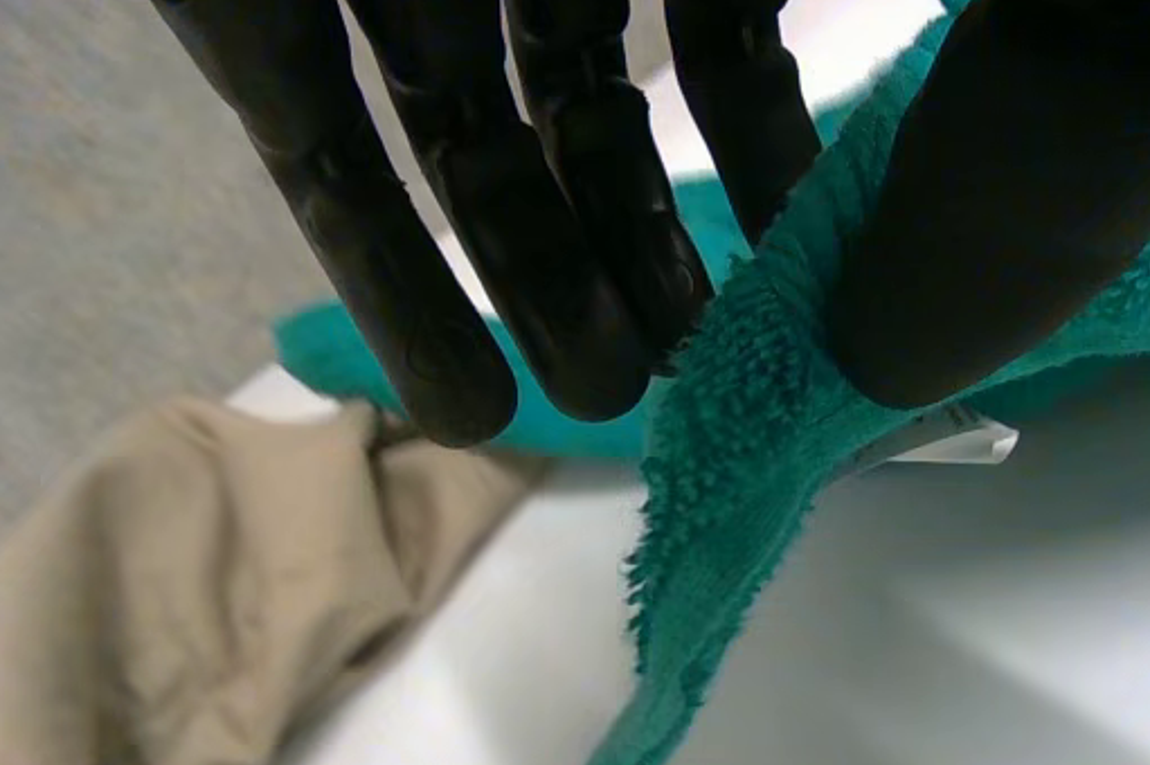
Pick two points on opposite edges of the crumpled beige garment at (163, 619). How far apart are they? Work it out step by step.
Actual span: about 8.8 cm
Edge pixels: (42, 501), (283, 735)
Apparent span = sqrt((283 - 42)^2 + (735 - 501)^2) = 336 px
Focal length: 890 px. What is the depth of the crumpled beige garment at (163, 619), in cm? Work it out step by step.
Distance from the camera = focal length * actual span / apparent span = 890 * 8.8 / 336 = 23.3 cm
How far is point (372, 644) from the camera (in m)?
0.26
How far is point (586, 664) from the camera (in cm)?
21.5
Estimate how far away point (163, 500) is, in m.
0.25
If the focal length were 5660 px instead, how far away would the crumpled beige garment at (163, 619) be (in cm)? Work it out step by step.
Distance from the camera = focal length * actual span / apparent span = 5660 * 8.8 / 336 = 148.2 cm
